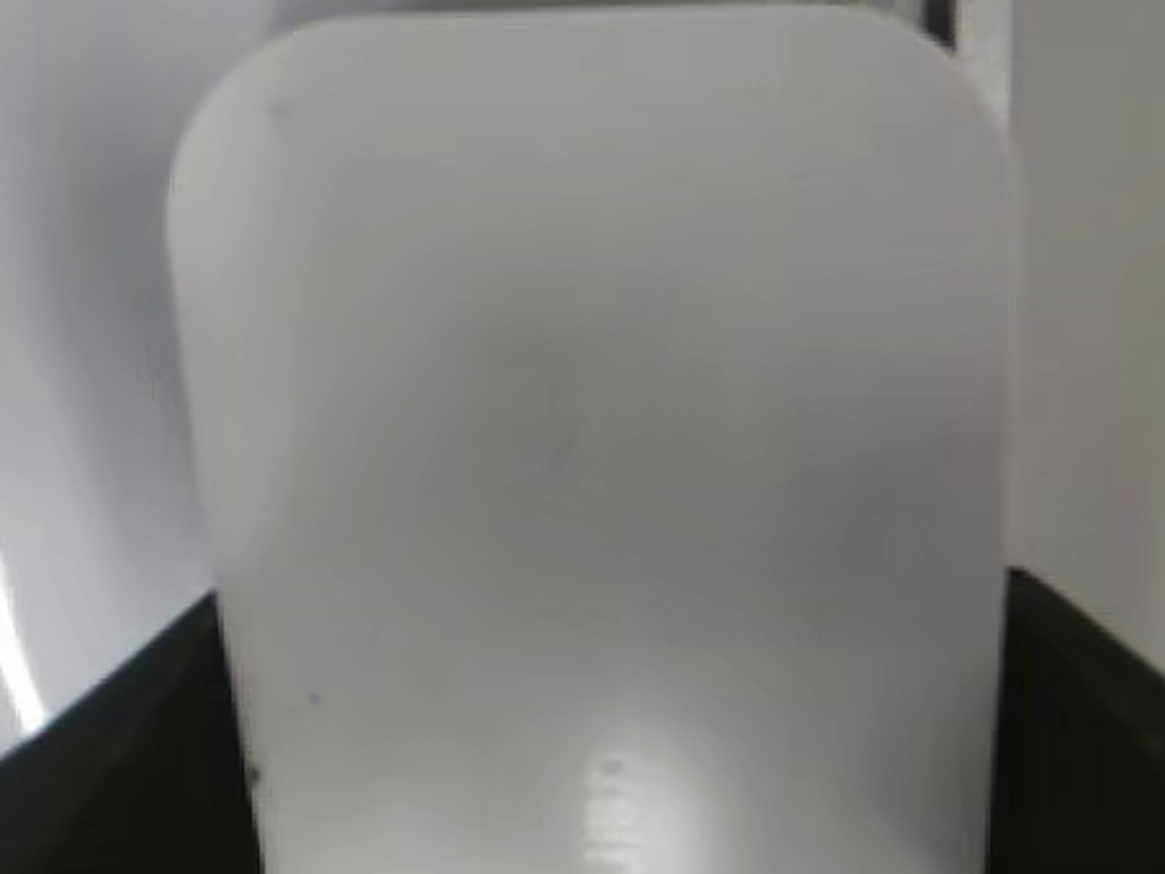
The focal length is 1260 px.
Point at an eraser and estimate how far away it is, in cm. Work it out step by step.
Pixel: (600, 340)
Opposite edges: (209, 530), (1001, 530)
Size in pixels = 1001 - 209 = 792 px
Actual size ≈ 5.9 cm
Distance = focal length · actual size / size in pixels = 1260 · 5.9 / 792 = 9.4 cm
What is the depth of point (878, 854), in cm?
10.4
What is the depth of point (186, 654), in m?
0.100
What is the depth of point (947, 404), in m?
0.091
